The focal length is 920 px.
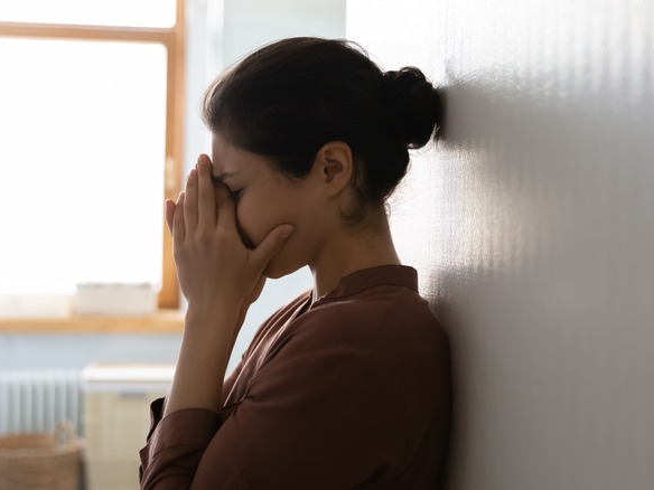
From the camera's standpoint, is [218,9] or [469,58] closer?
[469,58]

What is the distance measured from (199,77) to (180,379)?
10.4 ft

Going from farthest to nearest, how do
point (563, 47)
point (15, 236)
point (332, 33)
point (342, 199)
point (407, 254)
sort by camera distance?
point (15, 236), point (332, 33), point (407, 254), point (342, 199), point (563, 47)

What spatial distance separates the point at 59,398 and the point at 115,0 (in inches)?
68.8

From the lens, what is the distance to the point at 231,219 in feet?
3.49

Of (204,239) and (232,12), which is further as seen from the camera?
(232,12)

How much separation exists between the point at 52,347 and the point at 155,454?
3067mm

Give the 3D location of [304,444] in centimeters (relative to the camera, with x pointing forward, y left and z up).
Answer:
(87, 2, -19)

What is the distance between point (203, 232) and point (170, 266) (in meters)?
3.14

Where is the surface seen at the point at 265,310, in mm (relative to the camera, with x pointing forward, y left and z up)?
(3246, 215, -230)

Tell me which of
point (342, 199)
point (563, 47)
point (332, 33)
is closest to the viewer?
point (563, 47)

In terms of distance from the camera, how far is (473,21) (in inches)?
35.1

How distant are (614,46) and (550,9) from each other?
134mm

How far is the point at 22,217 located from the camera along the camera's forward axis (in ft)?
13.3

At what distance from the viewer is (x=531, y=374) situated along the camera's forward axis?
0.72 metres

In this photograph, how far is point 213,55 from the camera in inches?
155

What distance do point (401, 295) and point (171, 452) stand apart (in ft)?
0.95

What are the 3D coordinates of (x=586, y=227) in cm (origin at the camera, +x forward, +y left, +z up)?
(61, -17, 1)

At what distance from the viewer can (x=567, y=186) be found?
0.64m

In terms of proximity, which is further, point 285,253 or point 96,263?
point 96,263

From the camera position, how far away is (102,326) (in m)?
3.81

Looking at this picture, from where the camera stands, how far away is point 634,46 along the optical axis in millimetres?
536

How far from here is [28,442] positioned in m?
3.63
